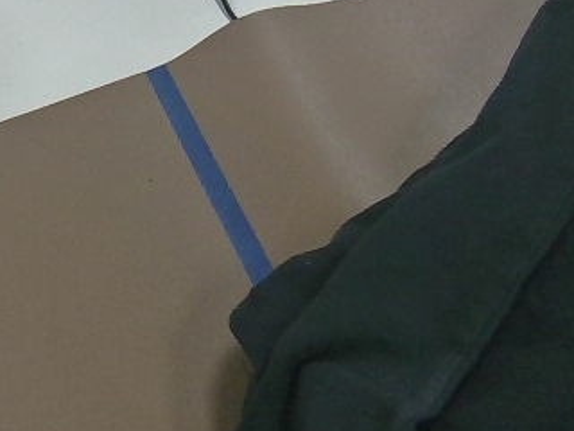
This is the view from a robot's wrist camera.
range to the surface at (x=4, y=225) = 13.4 in
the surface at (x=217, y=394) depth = 11.9 in
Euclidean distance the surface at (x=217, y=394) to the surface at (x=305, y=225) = 3.1 in
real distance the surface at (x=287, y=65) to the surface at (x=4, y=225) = 5.7 in
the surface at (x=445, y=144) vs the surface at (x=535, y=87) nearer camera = the surface at (x=535, y=87)
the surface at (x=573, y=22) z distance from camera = 12.8 in
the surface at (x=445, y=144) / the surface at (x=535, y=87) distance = 2.2 in
